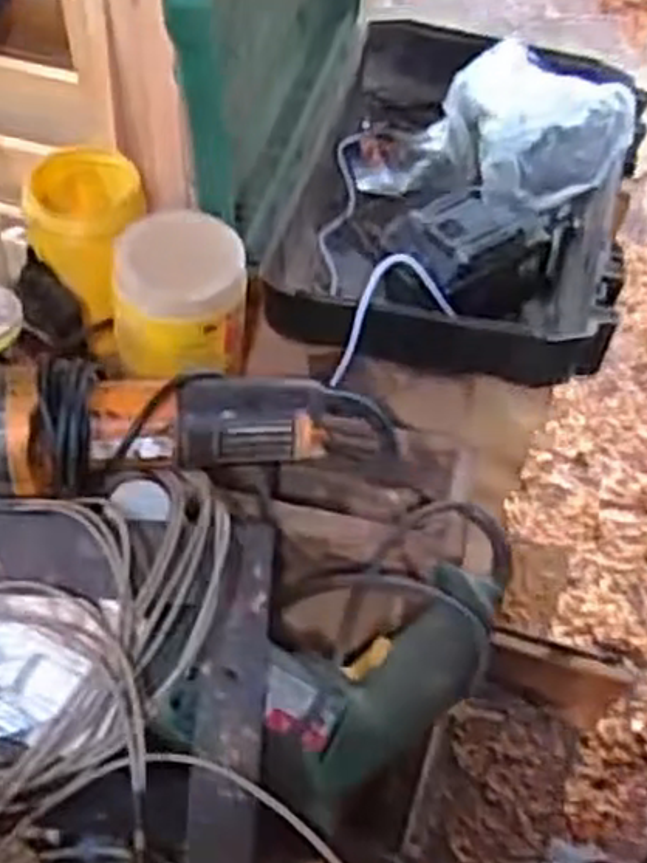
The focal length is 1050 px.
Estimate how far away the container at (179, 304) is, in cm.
73.6
